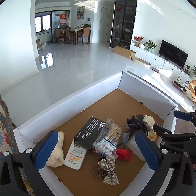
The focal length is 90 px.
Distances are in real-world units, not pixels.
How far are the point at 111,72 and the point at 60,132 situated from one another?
1671 mm

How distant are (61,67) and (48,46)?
287.0 cm

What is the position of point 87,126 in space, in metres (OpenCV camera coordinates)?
(-0.032, 0.083, 0.262)

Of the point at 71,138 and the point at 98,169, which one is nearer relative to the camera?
the point at 98,169

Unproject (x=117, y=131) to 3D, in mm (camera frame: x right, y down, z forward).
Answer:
(60, 103, 267)

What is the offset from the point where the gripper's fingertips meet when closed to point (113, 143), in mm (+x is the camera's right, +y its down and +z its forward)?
(41, 67, 78)

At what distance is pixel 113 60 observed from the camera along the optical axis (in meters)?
2.31

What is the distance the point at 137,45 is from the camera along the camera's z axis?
7.986 ft

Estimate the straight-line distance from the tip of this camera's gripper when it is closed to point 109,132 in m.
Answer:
0.14

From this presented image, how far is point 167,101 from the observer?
0.993 ft

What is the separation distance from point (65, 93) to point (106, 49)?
2.64 meters

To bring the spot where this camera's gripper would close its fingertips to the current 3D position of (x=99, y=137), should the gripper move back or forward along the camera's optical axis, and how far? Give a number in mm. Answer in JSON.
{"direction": "forward", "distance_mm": 101}

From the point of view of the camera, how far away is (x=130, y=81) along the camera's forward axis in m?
0.41

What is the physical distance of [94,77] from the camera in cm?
161.0

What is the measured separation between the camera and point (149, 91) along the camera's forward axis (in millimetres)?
354

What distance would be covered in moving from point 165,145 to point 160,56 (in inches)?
113.29

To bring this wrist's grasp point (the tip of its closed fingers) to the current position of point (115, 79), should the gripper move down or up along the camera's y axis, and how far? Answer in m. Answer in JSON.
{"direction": "up", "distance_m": 0.130}

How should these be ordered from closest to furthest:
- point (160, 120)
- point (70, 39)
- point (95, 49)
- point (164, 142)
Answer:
1. point (164, 142)
2. point (160, 120)
3. point (95, 49)
4. point (70, 39)

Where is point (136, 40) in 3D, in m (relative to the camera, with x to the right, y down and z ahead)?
(1.238, -1.873, 2.388)

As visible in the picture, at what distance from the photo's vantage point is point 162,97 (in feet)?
1.04

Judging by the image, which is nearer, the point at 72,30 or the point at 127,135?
the point at 127,135

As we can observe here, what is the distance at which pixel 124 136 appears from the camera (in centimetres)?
27.3

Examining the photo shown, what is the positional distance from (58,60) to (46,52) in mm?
1342

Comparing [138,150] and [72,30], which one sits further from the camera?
[72,30]

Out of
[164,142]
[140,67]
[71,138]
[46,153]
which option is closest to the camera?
[46,153]

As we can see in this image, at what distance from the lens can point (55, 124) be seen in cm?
26.9

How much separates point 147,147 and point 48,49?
4177 mm
